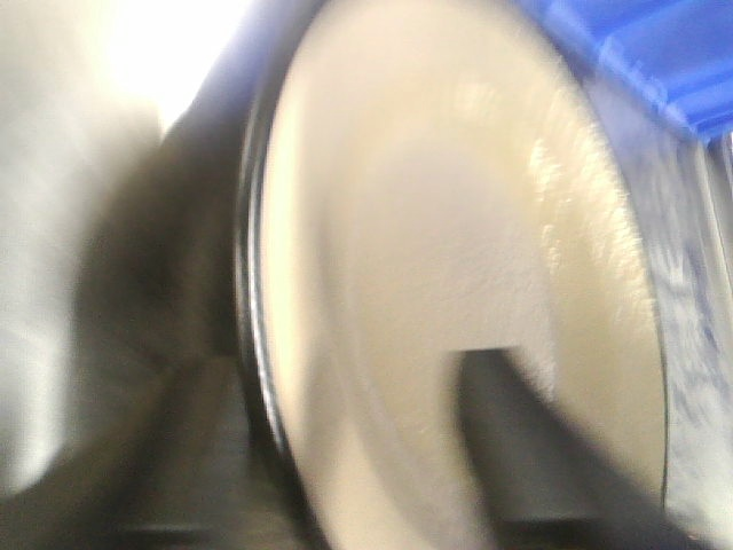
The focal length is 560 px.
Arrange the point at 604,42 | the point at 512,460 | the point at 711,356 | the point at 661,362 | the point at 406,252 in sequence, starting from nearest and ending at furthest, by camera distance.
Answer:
the point at 512,460, the point at 406,252, the point at 661,362, the point at 604,42, the point at 711,356

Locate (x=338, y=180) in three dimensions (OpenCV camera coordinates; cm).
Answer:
(-0.5, -2.1, 16.3)

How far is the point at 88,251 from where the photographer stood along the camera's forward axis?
126 millimetres

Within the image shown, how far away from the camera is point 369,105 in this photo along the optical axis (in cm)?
17.5

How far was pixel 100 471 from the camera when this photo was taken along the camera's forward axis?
0.234ft

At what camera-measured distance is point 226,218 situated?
151 millimetres

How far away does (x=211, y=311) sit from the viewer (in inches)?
5.62

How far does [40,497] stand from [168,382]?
29 millimetres

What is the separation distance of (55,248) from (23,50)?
0.045m

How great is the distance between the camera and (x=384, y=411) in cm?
15.3

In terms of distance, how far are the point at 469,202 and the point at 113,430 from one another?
15.9cm

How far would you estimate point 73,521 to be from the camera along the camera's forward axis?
2.45 inches

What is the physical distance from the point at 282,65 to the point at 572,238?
157 mm

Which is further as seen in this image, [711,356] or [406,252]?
[711,356]

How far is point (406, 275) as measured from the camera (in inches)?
7.17

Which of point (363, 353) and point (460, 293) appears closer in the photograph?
point (363, 353)

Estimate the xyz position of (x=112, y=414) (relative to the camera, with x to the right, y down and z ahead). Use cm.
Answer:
(-5.2, 3.5, 12.1)

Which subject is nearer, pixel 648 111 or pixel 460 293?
pixel 460 293

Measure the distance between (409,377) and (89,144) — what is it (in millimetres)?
106

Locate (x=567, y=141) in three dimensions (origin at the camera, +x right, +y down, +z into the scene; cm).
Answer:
(9.0, -4.7, 23.9)

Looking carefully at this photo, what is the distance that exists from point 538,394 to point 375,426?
0.062 m

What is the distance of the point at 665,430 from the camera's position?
0.227 meters

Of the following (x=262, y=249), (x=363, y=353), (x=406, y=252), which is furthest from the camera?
(x=406, y=252)
